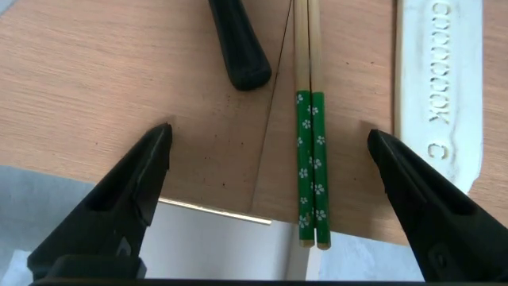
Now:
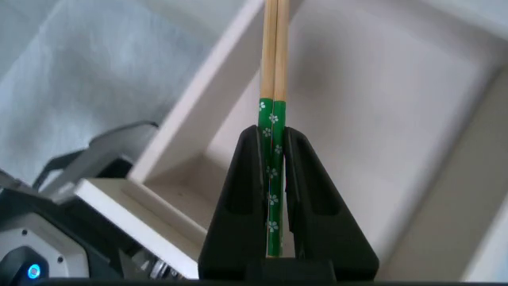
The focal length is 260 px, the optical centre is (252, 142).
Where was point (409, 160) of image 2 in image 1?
[269, 244]
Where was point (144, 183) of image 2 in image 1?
out of view
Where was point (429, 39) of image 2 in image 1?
hidden
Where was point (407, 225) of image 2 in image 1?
out of view
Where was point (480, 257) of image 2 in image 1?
out of view
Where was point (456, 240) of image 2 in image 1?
out of view
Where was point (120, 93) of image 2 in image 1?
[25, 232]
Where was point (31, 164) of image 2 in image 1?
out of view
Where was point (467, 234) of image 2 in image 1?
out of view
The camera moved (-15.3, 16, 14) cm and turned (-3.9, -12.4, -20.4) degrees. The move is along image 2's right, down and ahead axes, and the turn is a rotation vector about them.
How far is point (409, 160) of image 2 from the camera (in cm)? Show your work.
In image 1: (269, 244)
Lens distortion: small
Corrected for the turn = (269, 244) rotated by (3.9, 12.4, 20.4) degrees = (291, 236)
Shift in x = 291 - 409 = -118 px
Pixels from centre = 291 - 252 = 39 px
Depth = (focal length × move right - pixels from centre × move ahead) / shift = (260 × (-15.3) - 39 × 14) / (-118) = (-3978 - 546) / (-118) = -4524 / (-118) = 38.3 cm
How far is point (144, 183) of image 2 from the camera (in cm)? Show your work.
In image 1: out of view, so can't triangulate
Depth by eye ≈ 28.6 cm
